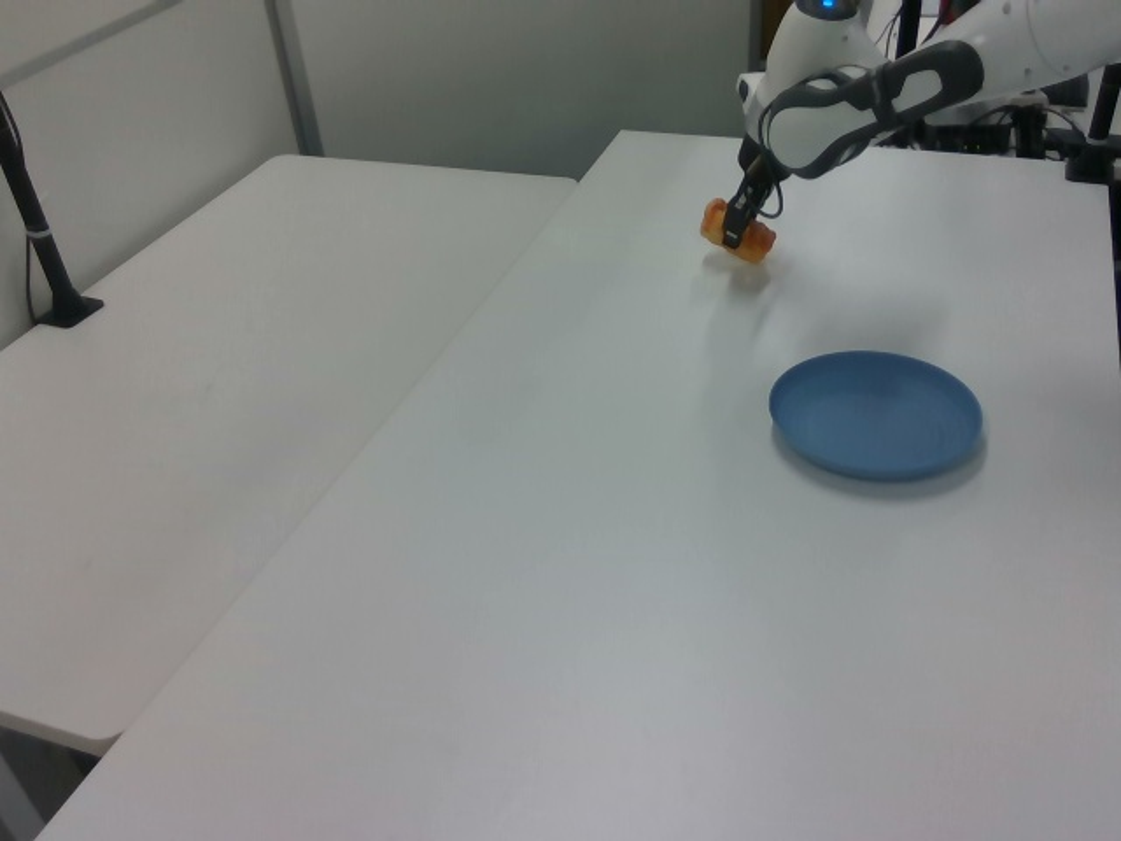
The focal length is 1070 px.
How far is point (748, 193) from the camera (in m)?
1.386
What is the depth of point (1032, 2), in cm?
98.0
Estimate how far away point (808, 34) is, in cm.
119.8
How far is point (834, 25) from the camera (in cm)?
118.7
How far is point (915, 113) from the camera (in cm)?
107.3
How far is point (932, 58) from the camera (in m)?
1.037
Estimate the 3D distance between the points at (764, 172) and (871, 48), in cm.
20.7
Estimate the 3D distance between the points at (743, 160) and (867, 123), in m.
0.275
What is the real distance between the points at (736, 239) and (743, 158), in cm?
12.7
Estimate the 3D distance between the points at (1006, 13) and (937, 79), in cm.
8.1
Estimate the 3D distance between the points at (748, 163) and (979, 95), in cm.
36.4
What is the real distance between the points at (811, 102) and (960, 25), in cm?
16.8
